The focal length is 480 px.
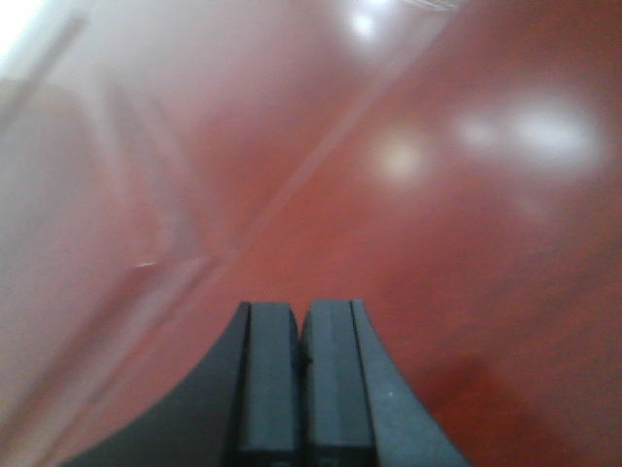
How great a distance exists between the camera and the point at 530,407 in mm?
127

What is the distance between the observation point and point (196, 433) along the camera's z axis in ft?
0.217

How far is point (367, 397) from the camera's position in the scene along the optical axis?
80 millimetres

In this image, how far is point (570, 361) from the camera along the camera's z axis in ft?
0.411

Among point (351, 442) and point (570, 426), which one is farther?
point (570, 426)

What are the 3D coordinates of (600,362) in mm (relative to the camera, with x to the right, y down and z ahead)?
(75, 37, 122)

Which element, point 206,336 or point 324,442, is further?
point 206,336

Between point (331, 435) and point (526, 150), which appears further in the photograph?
point (526, 150)

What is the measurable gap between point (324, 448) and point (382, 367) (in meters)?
0.022

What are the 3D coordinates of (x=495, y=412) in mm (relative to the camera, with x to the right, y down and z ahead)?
(53, 54, 132)

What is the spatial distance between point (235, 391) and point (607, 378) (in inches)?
3.79

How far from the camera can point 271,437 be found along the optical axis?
0.233ft

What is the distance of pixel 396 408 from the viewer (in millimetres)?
76

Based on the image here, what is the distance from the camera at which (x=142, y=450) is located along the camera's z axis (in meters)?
0.063

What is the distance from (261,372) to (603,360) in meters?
0.091

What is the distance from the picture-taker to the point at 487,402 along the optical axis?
13.3 cm
